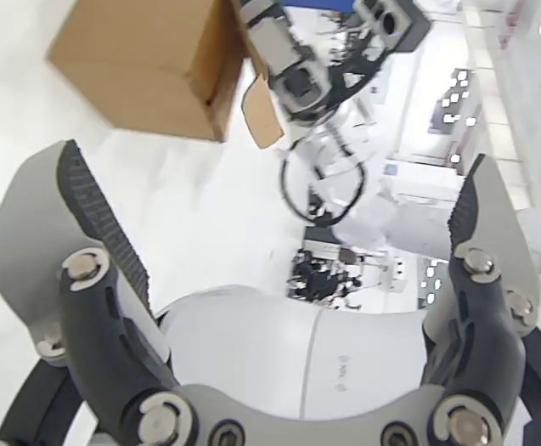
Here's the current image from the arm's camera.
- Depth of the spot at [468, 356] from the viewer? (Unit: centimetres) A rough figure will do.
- About 7 centimetres
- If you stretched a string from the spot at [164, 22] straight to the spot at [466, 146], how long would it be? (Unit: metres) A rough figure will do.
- About 8.78 metres
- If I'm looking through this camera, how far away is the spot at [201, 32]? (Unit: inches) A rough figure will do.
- About 8 inches
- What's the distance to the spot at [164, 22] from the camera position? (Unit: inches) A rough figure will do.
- About 8 inches
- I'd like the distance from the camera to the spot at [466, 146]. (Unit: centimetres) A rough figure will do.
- About 786 centimetres
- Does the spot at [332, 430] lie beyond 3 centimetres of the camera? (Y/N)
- Y
